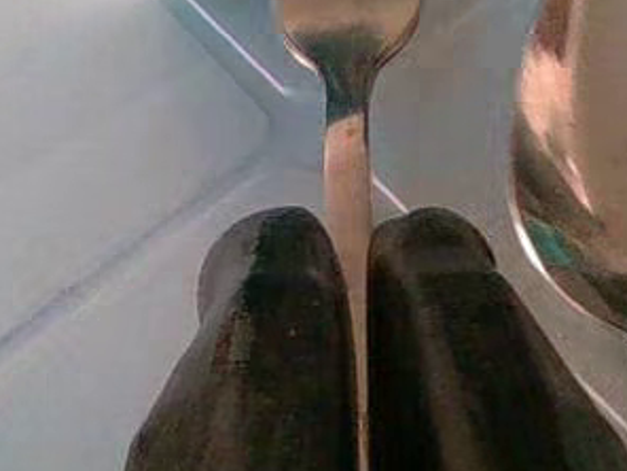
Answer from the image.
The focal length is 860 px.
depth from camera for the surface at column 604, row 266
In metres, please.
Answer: 0.111 metres.
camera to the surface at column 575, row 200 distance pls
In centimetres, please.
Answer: That's 11.4 centimetres.
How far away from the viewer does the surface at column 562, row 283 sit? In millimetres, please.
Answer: The depth is 114 millimetres.
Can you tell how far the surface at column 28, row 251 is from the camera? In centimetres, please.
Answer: I'd estimate 15.7 centimetres.
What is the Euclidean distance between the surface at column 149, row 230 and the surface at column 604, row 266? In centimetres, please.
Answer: I'd say 7.8 centimetres.
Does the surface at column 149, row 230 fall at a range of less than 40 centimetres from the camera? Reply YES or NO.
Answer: YES.
